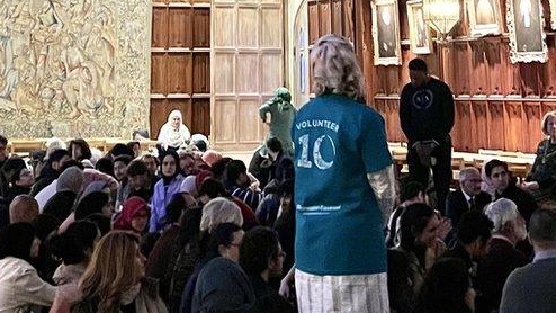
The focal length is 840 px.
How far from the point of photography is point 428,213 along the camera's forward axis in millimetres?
5336

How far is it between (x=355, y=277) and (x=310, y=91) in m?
12.7

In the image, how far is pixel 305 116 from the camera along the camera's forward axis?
418cm

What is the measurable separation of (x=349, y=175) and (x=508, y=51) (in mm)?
8749

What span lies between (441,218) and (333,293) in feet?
7.99

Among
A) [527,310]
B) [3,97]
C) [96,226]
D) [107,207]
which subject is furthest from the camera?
[3,97]

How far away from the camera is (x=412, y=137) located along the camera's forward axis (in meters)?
9.16

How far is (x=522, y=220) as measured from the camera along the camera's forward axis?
614cm

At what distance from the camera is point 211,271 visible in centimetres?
441

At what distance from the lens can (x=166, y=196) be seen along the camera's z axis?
27.5 ft

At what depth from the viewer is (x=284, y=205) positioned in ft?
22.9

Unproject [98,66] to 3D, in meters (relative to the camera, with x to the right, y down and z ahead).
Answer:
(-3.61, -1.80, 16.89)

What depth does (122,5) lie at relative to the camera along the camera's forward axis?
17.0 meters

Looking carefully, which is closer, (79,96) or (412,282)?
(412,282)

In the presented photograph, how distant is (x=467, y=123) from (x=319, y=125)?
9.16 m

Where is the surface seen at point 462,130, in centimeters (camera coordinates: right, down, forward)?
(287, -41, 1294)

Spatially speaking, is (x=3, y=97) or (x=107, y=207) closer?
(x=107, y=207)

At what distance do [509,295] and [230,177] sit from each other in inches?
204

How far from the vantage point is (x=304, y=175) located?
13.7 feet

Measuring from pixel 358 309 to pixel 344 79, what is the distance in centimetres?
110

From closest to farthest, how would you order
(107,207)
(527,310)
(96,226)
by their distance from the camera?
(527,310) < (96,226) < (107,207)

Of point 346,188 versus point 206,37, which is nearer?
point 346,188

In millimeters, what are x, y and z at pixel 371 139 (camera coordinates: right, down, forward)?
(445, -83, 3940)
